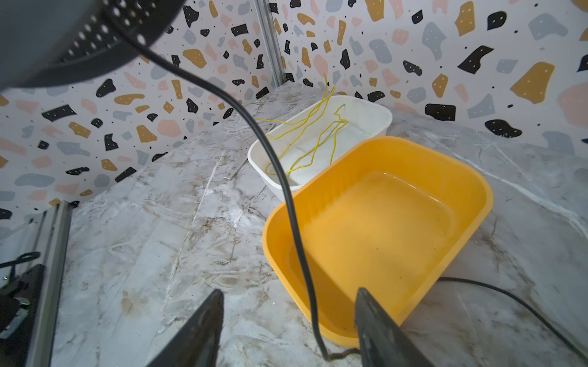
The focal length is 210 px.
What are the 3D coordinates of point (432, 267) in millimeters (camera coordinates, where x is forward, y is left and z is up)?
(238, -166, -93)

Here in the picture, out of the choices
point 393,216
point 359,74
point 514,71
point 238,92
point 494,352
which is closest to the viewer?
point 494,352

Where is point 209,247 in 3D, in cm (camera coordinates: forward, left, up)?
(33.4, 12.9, -10.0)

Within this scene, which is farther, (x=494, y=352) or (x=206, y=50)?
(x=206, y=50)

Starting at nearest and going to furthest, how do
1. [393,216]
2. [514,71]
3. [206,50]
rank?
[393,216], [514,71], [206,50]

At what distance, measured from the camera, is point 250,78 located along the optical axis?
28.04 inches

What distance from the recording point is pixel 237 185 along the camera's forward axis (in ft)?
1.376

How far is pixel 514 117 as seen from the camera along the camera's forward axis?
340 mm

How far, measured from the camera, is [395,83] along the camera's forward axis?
1.514 feet

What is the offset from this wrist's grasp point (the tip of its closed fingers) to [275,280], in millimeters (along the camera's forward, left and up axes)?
(180, 17, -72)

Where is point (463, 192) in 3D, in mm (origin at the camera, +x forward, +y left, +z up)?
(249, -210, -12)

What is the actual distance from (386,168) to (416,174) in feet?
0.139

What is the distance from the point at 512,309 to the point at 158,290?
1.397 feet

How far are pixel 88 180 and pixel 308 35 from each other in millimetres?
707

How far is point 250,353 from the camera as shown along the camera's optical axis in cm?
22.7

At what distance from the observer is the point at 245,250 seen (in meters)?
0.314

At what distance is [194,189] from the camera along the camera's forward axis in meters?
0.445

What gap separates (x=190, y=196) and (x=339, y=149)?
1.053 feet

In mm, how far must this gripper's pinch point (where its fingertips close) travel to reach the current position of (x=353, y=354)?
171

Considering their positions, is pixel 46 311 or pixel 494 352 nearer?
pixel 494 352

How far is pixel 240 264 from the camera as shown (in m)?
0.301

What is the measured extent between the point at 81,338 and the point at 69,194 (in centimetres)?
43.1

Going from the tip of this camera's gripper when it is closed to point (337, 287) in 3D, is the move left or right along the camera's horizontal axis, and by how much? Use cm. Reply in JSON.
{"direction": "right", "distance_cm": 5.8}

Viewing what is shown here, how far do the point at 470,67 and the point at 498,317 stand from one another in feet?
1.165

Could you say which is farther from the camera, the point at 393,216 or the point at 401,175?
the point at 401,175

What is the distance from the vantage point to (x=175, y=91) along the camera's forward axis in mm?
600

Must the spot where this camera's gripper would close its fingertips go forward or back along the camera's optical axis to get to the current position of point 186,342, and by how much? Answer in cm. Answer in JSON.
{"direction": "back", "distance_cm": 3.0}
